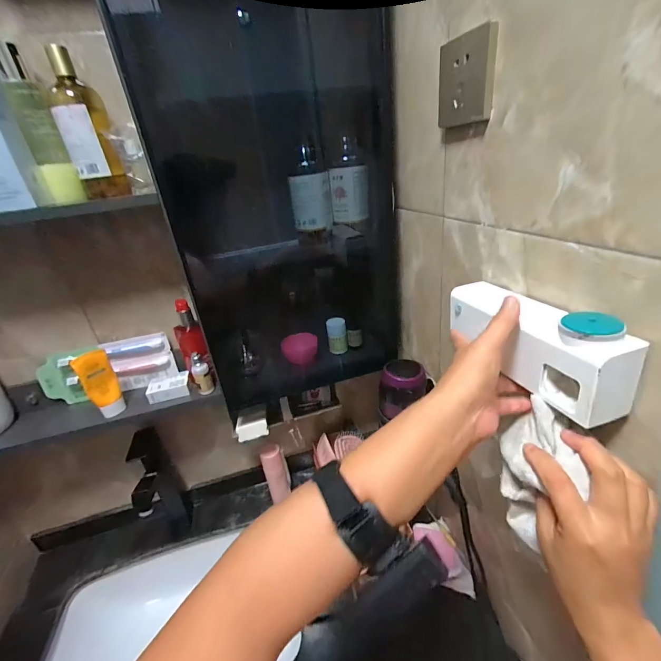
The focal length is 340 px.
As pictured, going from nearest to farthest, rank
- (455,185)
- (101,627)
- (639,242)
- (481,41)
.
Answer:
(639,242) → (481,41) → (455,185) → (101,627)

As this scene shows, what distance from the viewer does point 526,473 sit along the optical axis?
31.2 centimetres

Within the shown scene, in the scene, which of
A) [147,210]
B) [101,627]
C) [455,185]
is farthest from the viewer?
[101,627]

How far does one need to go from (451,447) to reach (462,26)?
0.45m

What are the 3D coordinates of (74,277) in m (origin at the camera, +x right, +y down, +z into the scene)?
(-0.469, -0.097, 0.622)

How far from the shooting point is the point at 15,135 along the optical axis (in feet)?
1.49

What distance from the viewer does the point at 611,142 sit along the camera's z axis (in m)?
0.26

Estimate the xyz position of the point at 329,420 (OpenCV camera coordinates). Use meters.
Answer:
(-0.004, 0.246, 0.928)

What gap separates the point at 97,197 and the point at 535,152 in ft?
1.99

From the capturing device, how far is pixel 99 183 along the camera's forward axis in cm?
52.1

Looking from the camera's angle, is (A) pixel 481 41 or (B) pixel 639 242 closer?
(B) pixel 639 242

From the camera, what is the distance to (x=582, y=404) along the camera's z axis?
283 millimetres

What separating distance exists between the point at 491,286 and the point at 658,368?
7.16 inches

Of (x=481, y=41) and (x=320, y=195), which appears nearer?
(x=481, y=41)

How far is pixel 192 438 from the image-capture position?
2.635ft

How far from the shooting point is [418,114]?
48.8cm

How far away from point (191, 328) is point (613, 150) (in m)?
0.62

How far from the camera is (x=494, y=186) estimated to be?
15.35 inches

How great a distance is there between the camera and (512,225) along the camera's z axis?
378 mm

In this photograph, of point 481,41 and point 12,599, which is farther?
point 12,599

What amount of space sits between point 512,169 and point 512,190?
0.02 m

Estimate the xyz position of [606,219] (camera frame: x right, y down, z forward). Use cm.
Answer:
(22.7, -9.2, 27.9)

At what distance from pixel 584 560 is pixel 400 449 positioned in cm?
16.2
